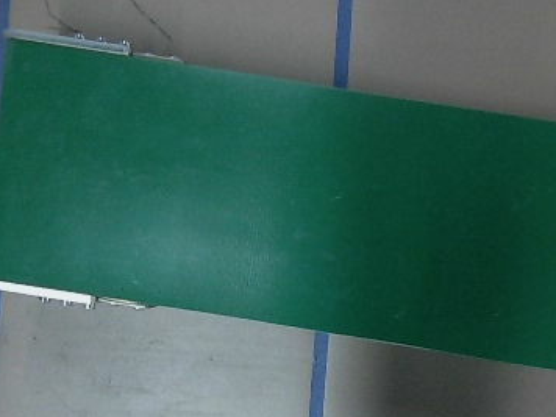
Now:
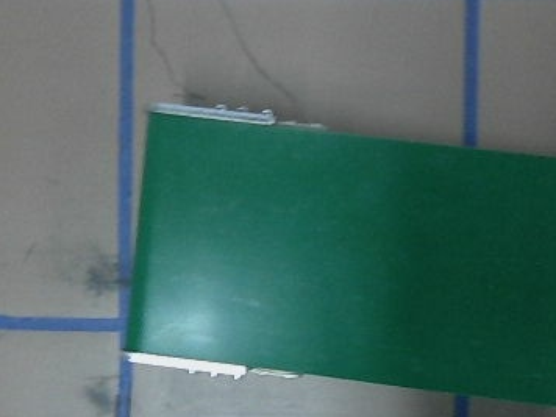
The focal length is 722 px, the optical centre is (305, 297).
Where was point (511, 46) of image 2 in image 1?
out of view
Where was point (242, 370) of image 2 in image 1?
[91, 299]
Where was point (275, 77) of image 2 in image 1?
[150, 14]
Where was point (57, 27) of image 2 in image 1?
out of view
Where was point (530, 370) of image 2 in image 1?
[371, 309]
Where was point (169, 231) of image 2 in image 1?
[22, 158]
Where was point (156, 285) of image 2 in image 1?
[8, 210]
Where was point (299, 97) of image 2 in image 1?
[173, 35]
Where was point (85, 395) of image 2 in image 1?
out of view
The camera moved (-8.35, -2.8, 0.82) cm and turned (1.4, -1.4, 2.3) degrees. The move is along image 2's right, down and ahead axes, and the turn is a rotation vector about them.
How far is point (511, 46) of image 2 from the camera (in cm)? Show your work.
In image 1: out of view, so can't triangulate
Depth ≈ 49.8 cm
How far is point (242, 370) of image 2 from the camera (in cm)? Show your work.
In image 1: (91, 299)
Lens distortion: small
With the camera's turn undone = (91, 299) rotated by (-1.4, 1.4, -2.3) degrees = (111, 325)
Disparity in x = 111 - 242 = -131 px
Pixels from centre = 111 - 305 = -194 px
Depth = (focal length * move right - pixels from centre * move ahead) / disparity = (722 * (-8.35) - (-194) * 0.82) / (-131) = (-6028.7 - (-159.08)) / (-131) = -5869.62 / (-131) = 44.8 cm
